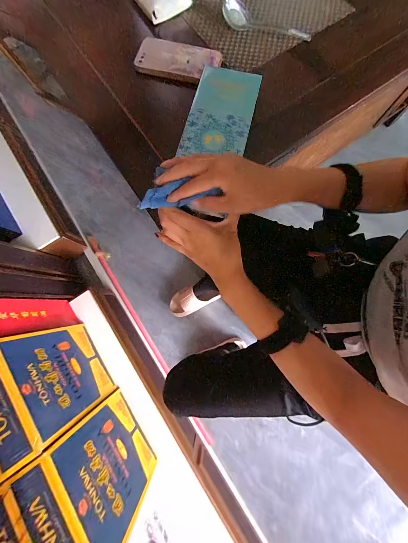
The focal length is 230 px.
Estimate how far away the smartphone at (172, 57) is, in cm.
41.8
